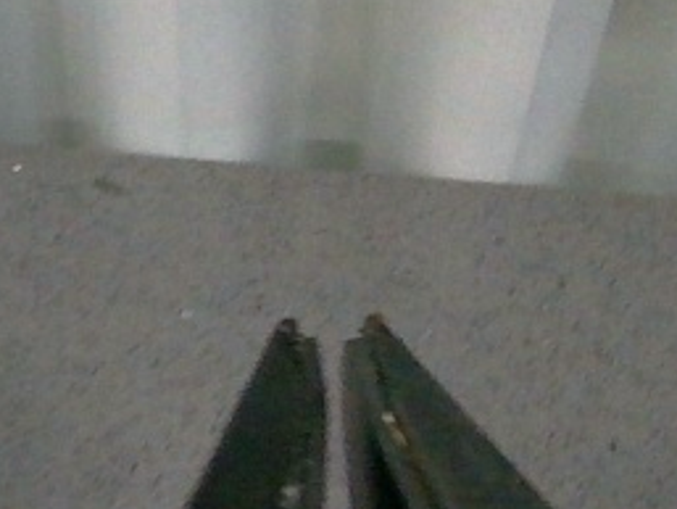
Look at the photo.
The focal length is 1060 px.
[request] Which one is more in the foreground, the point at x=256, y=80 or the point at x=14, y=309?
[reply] the point at x=14, y=309
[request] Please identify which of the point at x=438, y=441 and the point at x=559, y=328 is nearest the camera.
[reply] the point at x=438, y=441
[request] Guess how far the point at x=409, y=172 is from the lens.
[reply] about 0.513 m
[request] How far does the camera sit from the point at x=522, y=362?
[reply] about 0.420 m
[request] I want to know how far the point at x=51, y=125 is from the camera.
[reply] about 0.502 m
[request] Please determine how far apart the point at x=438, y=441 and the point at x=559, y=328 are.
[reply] about 0.362 m
